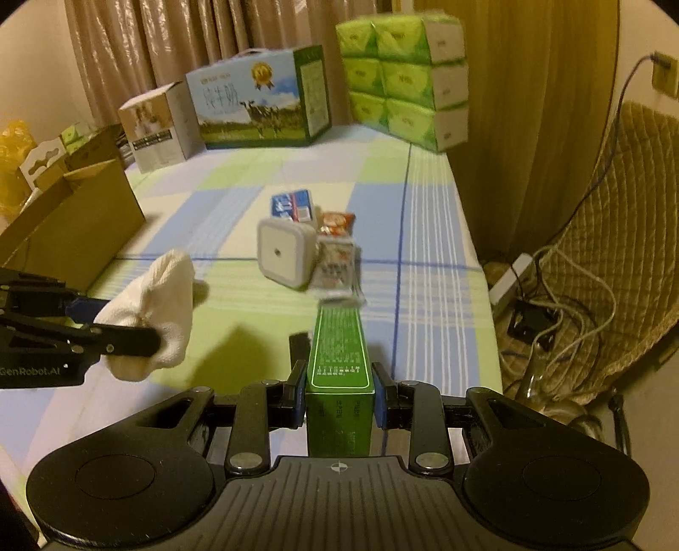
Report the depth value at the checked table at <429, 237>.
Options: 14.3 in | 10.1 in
14.3 in
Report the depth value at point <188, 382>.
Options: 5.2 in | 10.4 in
10.4 in
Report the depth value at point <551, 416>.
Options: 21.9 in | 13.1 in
13.1 in
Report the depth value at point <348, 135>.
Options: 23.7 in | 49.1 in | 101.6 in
23.7 in
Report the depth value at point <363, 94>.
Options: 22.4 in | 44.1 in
22.4 in
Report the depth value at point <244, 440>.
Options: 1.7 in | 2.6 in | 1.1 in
2.6 in
